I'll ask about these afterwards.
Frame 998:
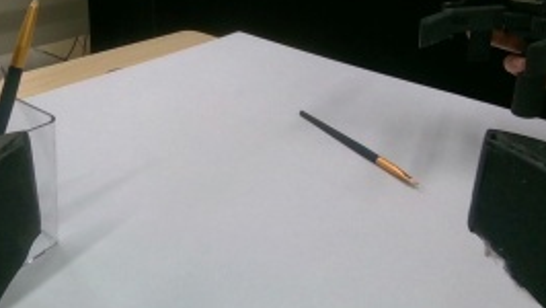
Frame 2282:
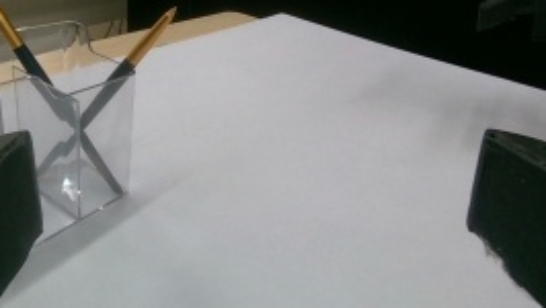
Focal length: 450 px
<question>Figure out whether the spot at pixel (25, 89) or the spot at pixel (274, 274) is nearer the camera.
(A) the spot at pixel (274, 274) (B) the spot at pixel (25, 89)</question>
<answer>(B) the spot at pixel (25, 89)</answer>
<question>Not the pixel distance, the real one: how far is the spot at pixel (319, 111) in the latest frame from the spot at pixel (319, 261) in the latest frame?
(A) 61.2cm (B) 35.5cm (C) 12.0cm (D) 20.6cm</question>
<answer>(D) 20.6cm</answer>
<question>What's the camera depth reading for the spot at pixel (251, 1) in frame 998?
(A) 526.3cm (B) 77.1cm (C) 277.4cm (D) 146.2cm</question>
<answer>(D) 146.2cm</answer>
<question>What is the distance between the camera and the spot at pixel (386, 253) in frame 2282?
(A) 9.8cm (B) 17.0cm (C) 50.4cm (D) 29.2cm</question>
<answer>(D) 29.2cm</answer>
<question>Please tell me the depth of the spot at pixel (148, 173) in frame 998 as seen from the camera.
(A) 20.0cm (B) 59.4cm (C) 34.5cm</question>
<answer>(C) 34.5cm</answer>
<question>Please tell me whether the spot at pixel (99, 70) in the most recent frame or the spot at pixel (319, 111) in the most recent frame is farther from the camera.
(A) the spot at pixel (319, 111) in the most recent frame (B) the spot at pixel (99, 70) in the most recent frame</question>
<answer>(A) the spot at pixel (319, 111) in the most recent frame</answer>
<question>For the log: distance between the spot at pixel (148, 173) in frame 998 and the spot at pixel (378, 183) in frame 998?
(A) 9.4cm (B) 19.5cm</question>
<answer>(B) 19.5cm</answer>
